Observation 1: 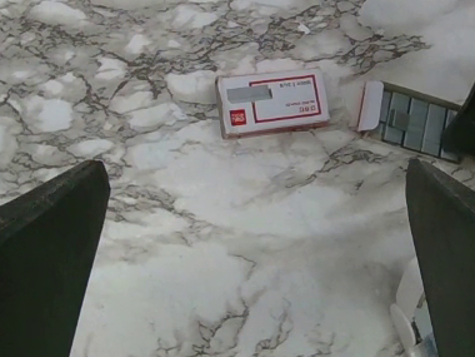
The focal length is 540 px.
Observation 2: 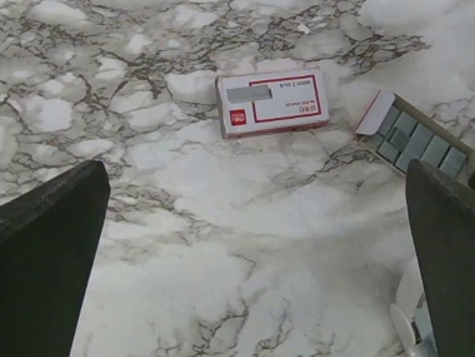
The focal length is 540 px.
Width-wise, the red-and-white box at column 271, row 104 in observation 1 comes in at 4 centimetres.
